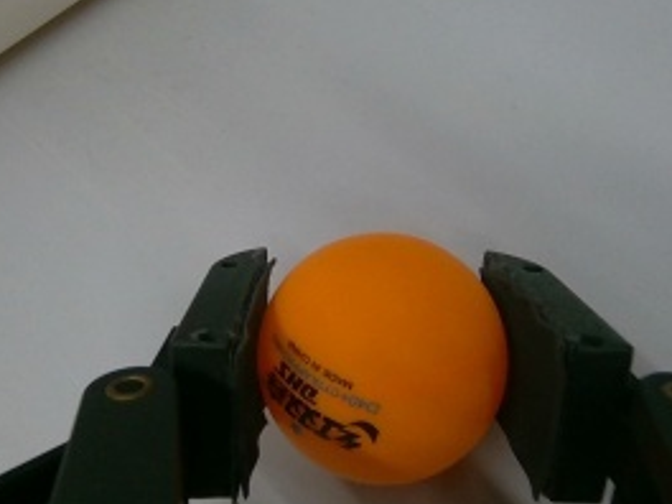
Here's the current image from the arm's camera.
1. What is the depth value of the spot at [212, 253]? In centimeters, please. Answer in JSON.
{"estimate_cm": 13.1}
2. What is the depth value of the small orange ping-pong ball near [380, 355]? In centimeters, please. Answer in JSON.
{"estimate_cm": 6.2}
3. What is the depth value of the spot at [352, 103]? In centimeters, please. Answer in JSON.
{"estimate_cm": 14.7}
4. What is the depth value of the spot at [413, 227]? In centimeters, please. Answer in JSON.
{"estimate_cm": 12.8}
5. What is the depth value of the spot at [113, 393]? In centimeters, please. Answer in JSON.
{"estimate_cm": 6.4}
6. What is the depth value of the spot at [510, 309]? In centimeters, please. Answer in JSON.
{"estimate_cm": 8.1}
